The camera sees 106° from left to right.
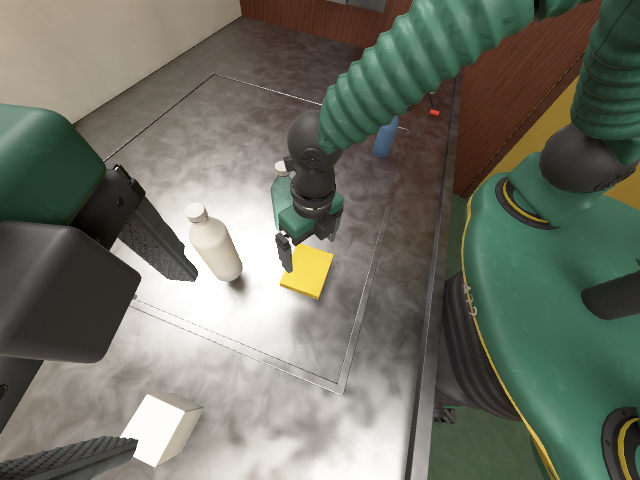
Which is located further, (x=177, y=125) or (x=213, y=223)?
(x=177, y=125)

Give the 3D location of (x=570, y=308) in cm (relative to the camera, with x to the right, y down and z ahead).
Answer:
(37.1, 10.1, 36.0)

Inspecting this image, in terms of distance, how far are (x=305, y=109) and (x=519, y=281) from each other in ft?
3.045

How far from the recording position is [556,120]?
152.8 centimetres

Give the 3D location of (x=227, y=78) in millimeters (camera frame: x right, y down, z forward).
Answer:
(-402, -701, 1055)

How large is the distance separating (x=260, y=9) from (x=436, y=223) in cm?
165.0

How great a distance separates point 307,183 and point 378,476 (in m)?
0.521

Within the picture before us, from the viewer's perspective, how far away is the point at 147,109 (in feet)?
2.964

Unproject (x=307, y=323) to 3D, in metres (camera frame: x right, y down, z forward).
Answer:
(-0.029, 0.191, 0.556)

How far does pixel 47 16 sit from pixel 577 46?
2.022 m

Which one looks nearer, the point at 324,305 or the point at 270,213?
the point at 324,305

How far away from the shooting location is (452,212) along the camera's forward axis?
1899 mm

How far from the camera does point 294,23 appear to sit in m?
1.437

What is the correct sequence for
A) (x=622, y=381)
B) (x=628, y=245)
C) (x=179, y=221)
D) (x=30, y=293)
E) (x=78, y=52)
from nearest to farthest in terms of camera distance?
(x=30, y=293) < (x=622, y=381) < (x=628, y=245) < (x=179, y=221) < (x=78, y=52)

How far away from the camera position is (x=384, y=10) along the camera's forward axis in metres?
1.258

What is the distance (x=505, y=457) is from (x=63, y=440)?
1643 mm

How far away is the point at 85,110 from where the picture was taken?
0.820 m

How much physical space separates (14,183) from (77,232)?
2.4 cm

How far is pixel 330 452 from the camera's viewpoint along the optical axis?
0.443 metres

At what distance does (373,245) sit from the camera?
2.229 ft

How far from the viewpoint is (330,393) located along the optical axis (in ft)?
1.608

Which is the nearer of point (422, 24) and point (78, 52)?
point (422, 24)

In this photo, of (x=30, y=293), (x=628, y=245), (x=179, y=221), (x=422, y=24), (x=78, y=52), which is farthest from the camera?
(x=78, y=52)
